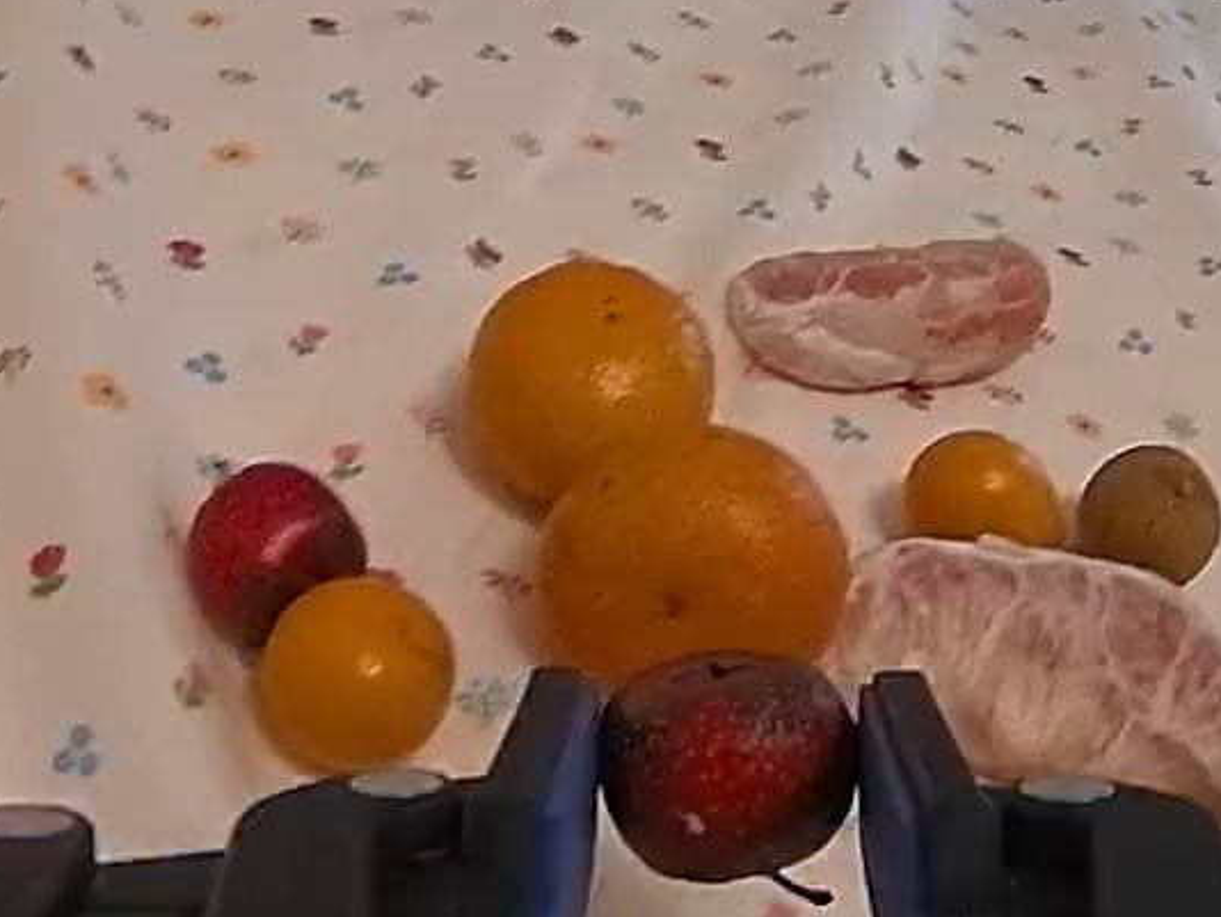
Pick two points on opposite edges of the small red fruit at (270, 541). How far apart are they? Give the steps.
Actual size ~ 2.3 cm
Opposite edges: (196, 595), (335, 495)
Apparent size = sqrt((335 - 196)**2 + (595 - 495)**2) = 171 px
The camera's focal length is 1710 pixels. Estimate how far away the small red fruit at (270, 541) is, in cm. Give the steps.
Depth = focal length * actual size / apparent size = 1710 * 2.3 / 171 = 23.0 cm
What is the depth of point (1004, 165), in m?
0.412
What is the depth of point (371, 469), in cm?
26.0
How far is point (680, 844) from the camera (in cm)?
13.5
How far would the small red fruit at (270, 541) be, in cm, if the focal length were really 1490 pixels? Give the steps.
Depth = focal length * actual size / apparent size = 1490 * 2.3 / 171 = 20.0 cm
